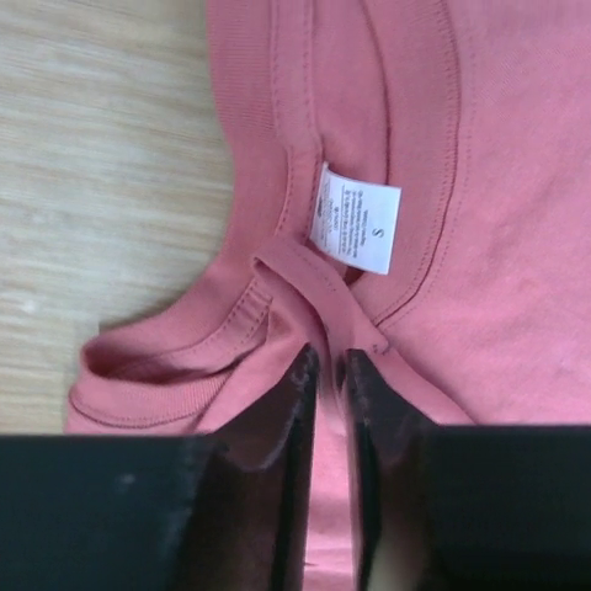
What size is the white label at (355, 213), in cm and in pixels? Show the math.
True span ≈ 2.5 cm
Edges: (347, 264), (361, 182)
Span in the image = √((361 − 347)² + (264 − 182)²) = 83 px
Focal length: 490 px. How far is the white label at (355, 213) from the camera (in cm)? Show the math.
Distance = focal length × true span ÷ span in the image = 490 × 2.5 ÷ 83 = 14.8 cm
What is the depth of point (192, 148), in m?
0.144
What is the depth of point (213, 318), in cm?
16.3
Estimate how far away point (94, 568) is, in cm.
2.8
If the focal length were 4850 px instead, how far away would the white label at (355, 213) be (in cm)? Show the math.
Distance = focal length × true span ÷ span in the image = 4850 × 2.5 ÷ 83 = 146.1 cm
